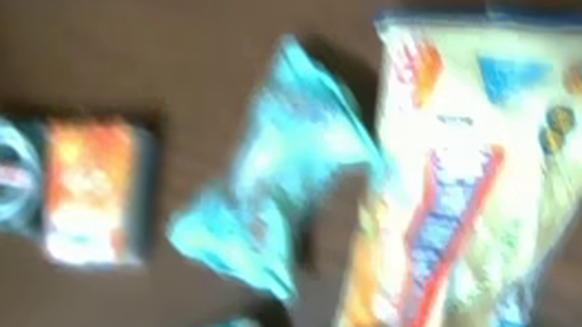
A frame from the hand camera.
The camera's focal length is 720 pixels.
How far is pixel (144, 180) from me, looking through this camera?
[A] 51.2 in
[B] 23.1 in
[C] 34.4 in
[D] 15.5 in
[D] 15.5 in
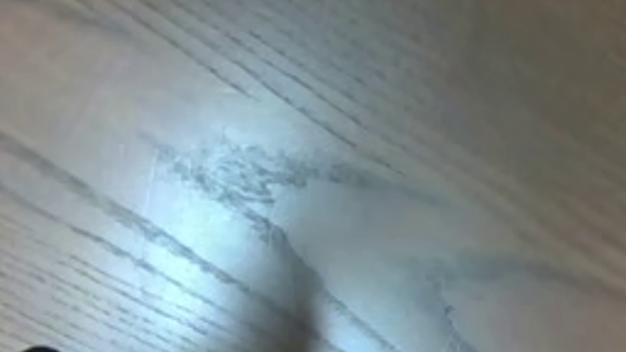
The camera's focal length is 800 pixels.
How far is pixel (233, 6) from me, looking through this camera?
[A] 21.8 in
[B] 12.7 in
[B] 12.7 in
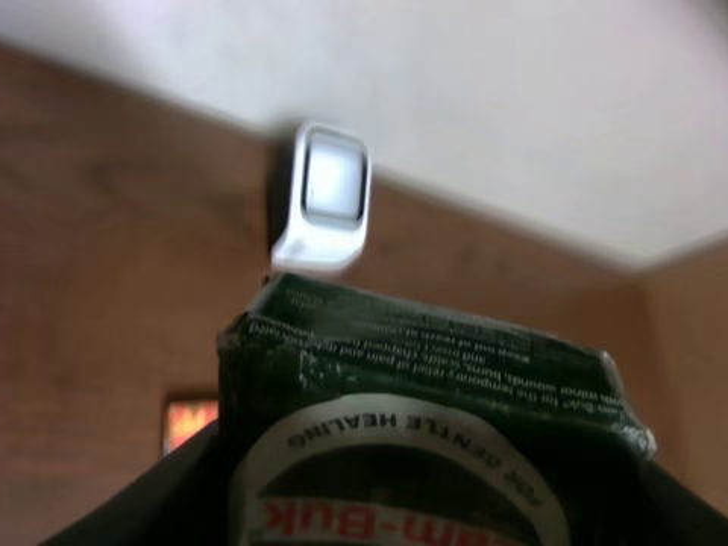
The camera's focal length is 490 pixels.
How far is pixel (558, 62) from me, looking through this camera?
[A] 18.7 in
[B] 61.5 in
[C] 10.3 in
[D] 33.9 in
[A] 18.7 in
